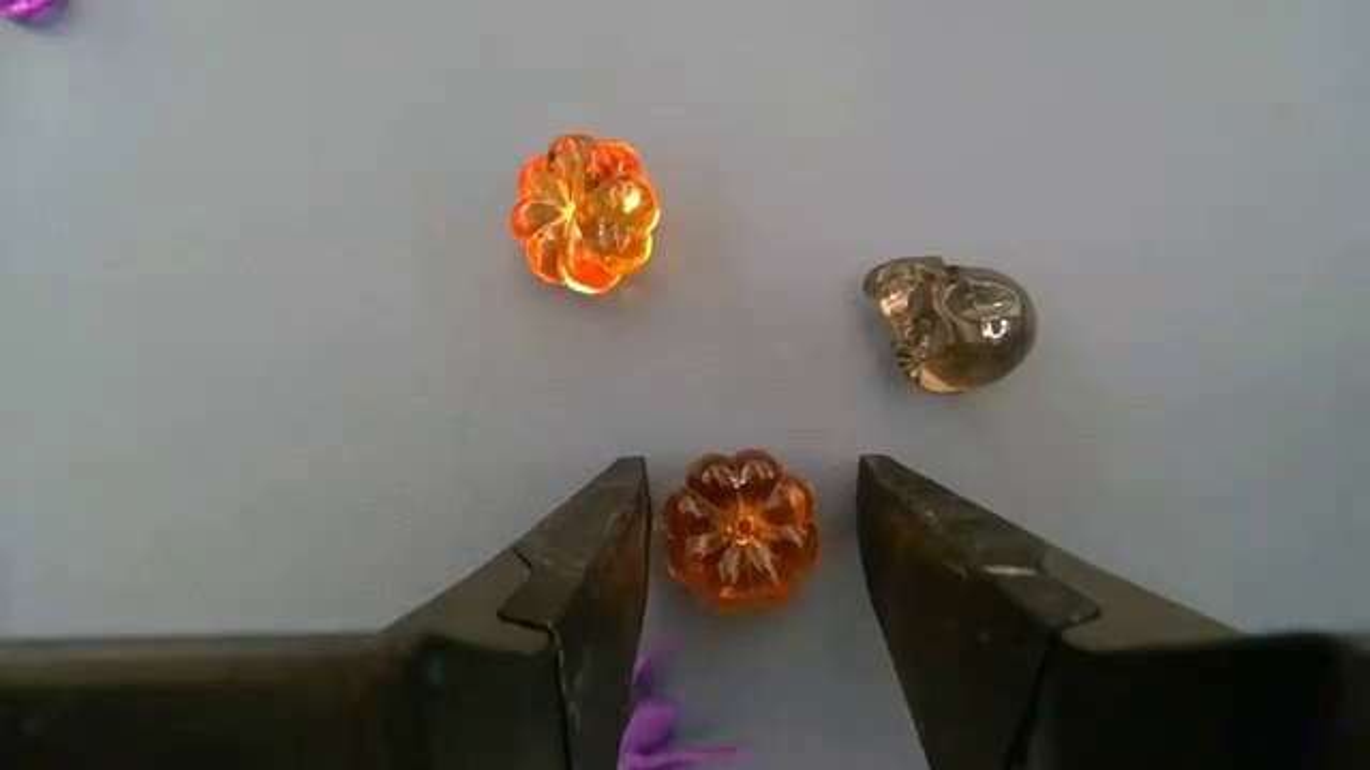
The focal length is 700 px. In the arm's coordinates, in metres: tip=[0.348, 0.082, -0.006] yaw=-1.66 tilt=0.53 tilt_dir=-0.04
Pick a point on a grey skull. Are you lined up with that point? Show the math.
Grey skull: pixel (951, 324)
Going straight down, the gripper lands at: (747, 500)
Gap right in the image ~ 0.029 m
Gap up in the image ~ 0.026 m
Image right, in the arm's axes = (cos(yaw), sin(yaw)) = (cos(-1.66), sin(-1.66)) = (-0.089, -0.996)
Image up, in the arm's axes = (-sin(yaw), cos(yaw)) = (0.996, -0.089)
Move = gap right * image right + gap up * image up = 0.029 * (-0.089, -0.996) + 0.026 * (0.996, -0.089) = (0.023, -0.031) m
Target = tip + move = (0.348, 0.082) + (0.023, -0.031) = (0.371, 0.051) m
Length of the move = sqrt(0.023**2 + (-0.031)**2) = 0.039 m
Lined up (within 0.02 m)? 0.039 >= 0.02, so no
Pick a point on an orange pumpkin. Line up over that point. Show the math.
Orange pumpkin: pixel (741, 527)
Going straight down, the gripper lands at: (747, 500)
Gap right in the image ~ -0.002 m
Gap up in the image ~ -0.003 m
Image right, in the arm's axes = (cos(yaw), sin(yaw)) = (cos(-1.66), sin(-1.66)) = (-0.089, -0.996)
Image up, in the arm's axes = (-sin(yaw), cos(yaw)) = (0.996, -0.089)
Move = gap right * image right + gap up * image up = -0.002 * (-0.089, -0.996) + (-0.003) * (0.996, -0.089) = (-0.003, 0.002) m
Target = tip + move = (0.348, 0.082) + (-0.003, 0.002) = (0.345, 0.084) m
Length of the move = sqrt((-0.003)**2 + 0.002**2) = 0.004 m
Lined up before the move (within 0.02 m)? 0.004 < 0.02, so yes
